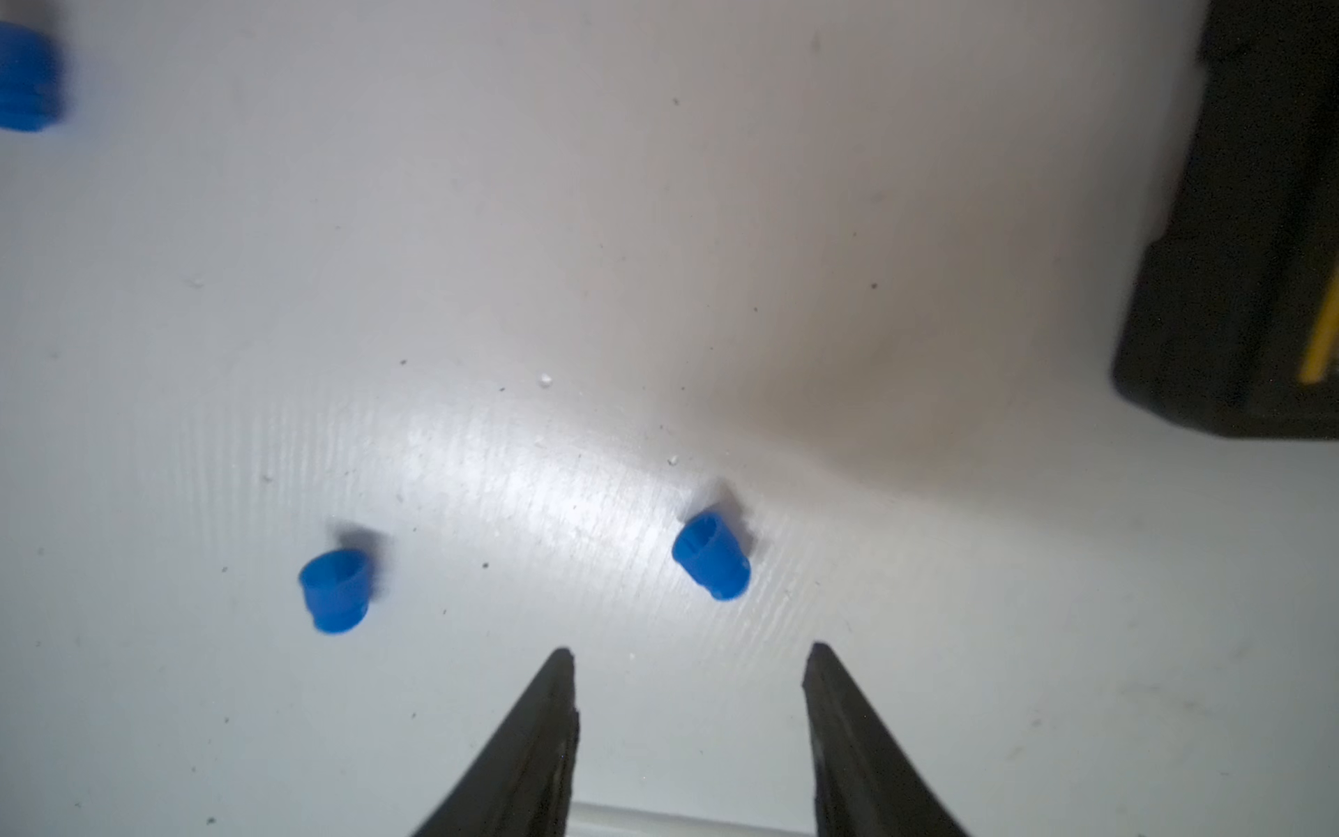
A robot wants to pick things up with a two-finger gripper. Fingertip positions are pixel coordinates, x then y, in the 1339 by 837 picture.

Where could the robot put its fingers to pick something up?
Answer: [[273, 599], [432, 550]]

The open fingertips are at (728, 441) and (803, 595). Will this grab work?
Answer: No

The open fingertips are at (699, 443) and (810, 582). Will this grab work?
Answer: No

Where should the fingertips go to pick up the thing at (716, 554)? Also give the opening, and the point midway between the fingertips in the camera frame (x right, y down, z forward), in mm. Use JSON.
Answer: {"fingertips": [[656, 580], [771, 517]], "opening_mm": 39, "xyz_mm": [10, 38, 138]}

